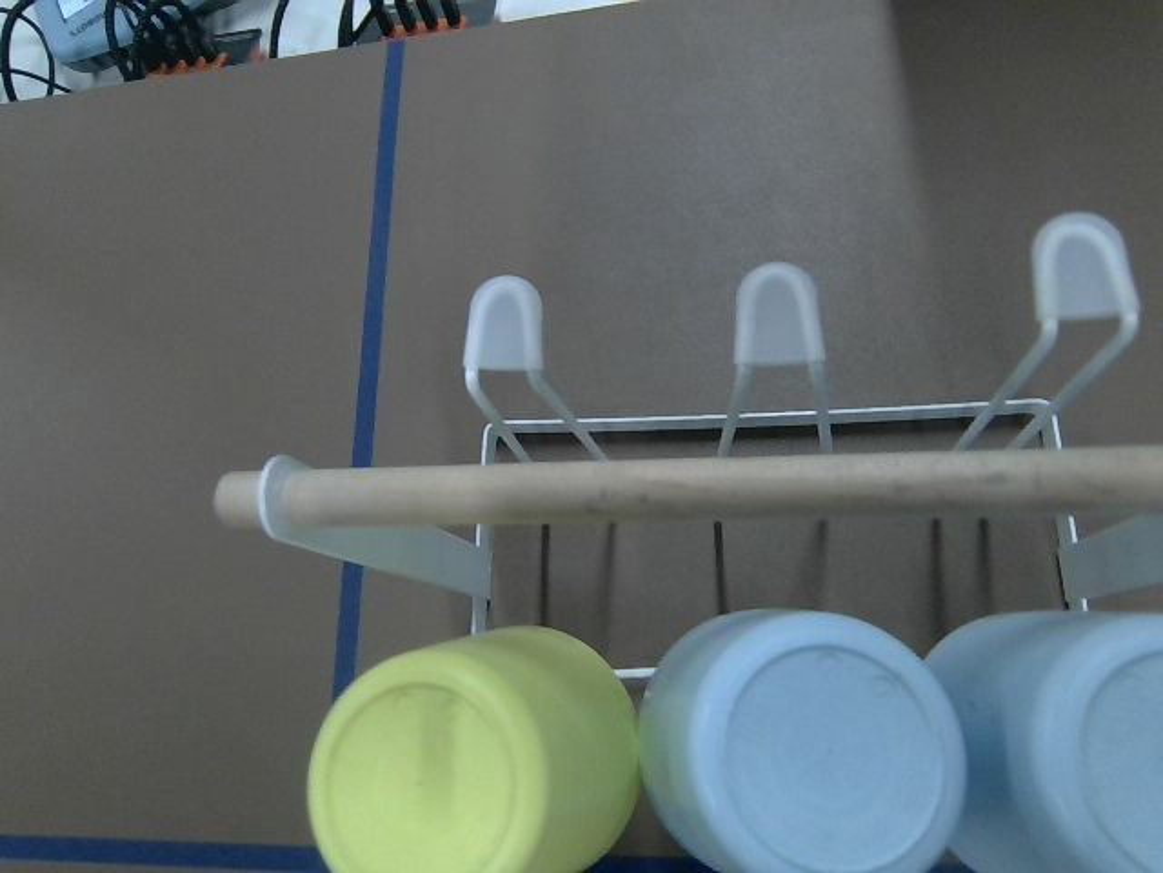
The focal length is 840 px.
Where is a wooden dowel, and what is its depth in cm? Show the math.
Location: (1073, 481)
Edge pixels: (720, 459), (722, 517)
Apparent size = sqrt((722 - 720)^2 + (517 - 459)^2) = 58 px
Real size ≈ 1.2 cm
Depth = focal length * real size / apparent size = 840 * 1.2 / 58 = 17.4 cm
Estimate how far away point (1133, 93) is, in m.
0.36
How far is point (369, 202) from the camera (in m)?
0.43
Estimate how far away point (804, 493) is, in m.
0.17
